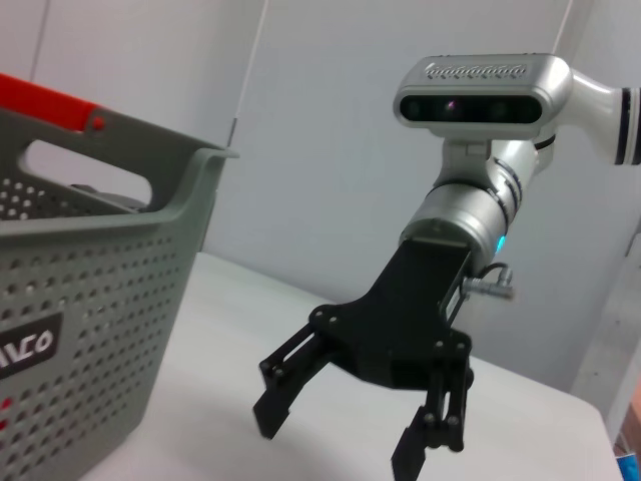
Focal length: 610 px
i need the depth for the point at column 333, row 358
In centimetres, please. 37.3 cm
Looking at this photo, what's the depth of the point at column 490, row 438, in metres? 0.557 m
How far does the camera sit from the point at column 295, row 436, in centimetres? 45.5 cm
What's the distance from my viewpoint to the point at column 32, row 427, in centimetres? 27.0 cm
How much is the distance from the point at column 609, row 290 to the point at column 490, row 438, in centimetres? 55.3 cm
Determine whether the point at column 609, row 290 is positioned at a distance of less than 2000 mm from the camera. yep
